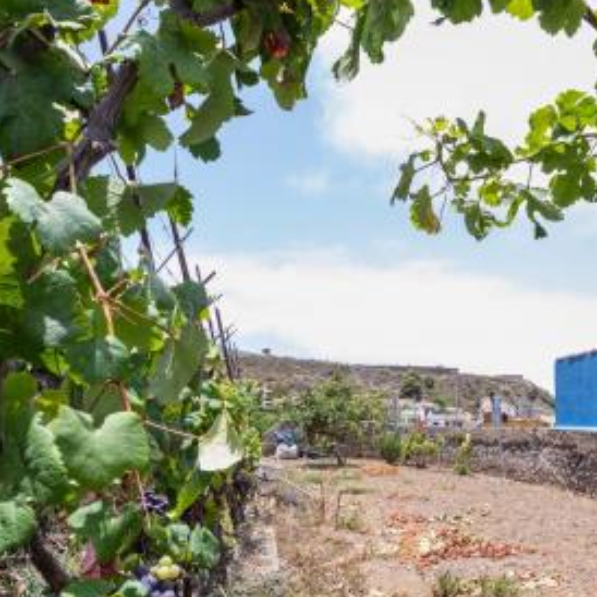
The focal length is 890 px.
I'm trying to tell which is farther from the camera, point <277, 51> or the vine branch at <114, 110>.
point <277, 51>
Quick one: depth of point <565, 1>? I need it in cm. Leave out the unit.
127
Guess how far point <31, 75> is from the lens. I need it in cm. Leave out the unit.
82
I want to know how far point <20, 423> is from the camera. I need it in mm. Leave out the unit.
740
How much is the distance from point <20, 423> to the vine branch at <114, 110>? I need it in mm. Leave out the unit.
355
